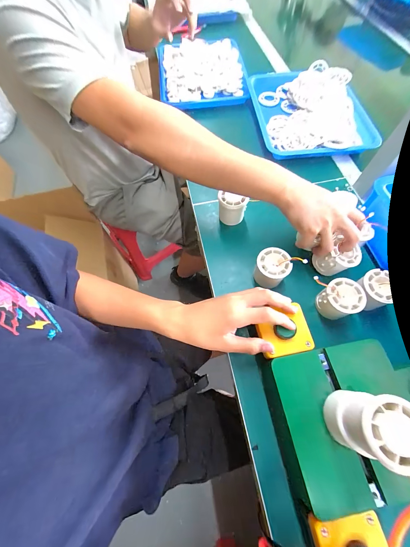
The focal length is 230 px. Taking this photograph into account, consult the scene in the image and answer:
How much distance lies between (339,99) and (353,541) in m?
0.825

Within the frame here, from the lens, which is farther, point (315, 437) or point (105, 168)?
point (105, 168)

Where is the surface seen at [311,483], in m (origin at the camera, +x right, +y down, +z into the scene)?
(0.118, 0.234, 0.251)

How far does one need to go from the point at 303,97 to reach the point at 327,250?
46.9cm

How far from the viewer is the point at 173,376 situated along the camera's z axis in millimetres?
524

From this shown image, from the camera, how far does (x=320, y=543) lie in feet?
0.753

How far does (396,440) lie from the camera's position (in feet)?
0.636

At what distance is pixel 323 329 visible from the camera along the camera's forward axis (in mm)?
376

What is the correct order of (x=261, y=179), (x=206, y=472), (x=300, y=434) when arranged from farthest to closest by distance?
1. (x=206, y=472)
2. (x=261, y=179)
3. (x=300, y=434)

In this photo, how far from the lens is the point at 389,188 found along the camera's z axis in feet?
1.248

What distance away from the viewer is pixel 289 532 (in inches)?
10.18

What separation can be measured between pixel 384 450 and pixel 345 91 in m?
0.767

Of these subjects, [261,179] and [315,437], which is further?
[261,179]

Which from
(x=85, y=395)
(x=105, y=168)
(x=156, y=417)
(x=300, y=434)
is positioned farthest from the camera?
(x=105, y=168)

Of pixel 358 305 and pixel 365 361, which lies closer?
pixel 365 361

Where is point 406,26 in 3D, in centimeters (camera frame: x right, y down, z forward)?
(75.1, -92.1, 83.9)

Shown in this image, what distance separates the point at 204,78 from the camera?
69.4cm

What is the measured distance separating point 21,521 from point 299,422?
0.277m

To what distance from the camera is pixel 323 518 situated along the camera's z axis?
23.7 centimetres

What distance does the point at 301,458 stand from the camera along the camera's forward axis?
26.3cm

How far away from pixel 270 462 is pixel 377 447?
0.171 metres

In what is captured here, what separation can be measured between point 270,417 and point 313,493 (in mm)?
96

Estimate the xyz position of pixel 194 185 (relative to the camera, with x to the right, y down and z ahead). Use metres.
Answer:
(-0.041, -0.338, 0.867)
